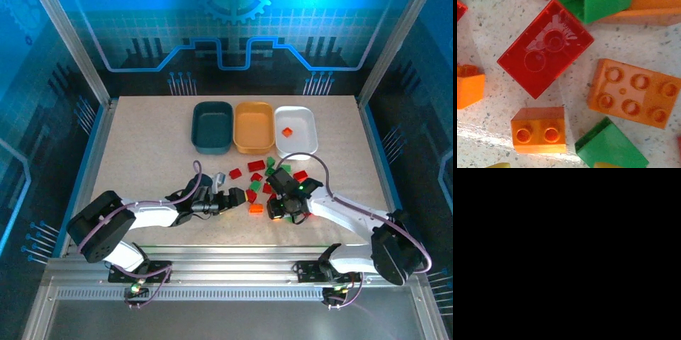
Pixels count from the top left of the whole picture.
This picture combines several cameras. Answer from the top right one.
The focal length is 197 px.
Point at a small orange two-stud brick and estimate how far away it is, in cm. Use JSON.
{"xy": [539, 130], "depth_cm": 11.3}
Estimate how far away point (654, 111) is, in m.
0.112
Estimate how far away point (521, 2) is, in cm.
12.7
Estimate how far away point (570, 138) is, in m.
0.143
